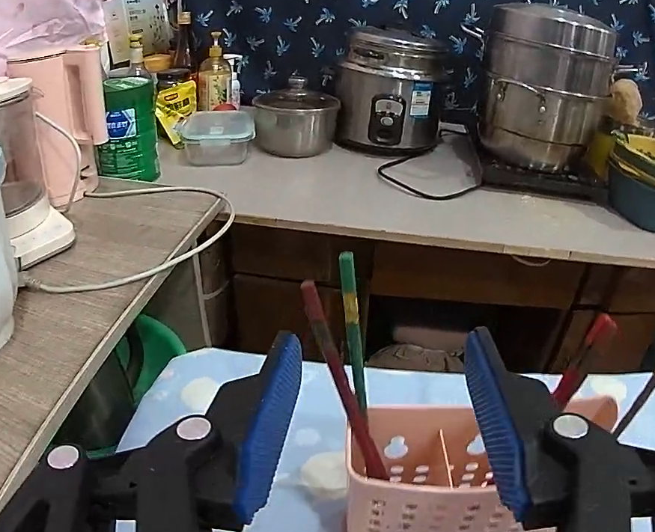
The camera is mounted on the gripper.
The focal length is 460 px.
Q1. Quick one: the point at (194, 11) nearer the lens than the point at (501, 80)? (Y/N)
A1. N

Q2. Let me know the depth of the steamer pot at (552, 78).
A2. 72 cm

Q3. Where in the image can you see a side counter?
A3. (6, 378)

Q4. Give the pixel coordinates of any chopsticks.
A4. (339, 378)

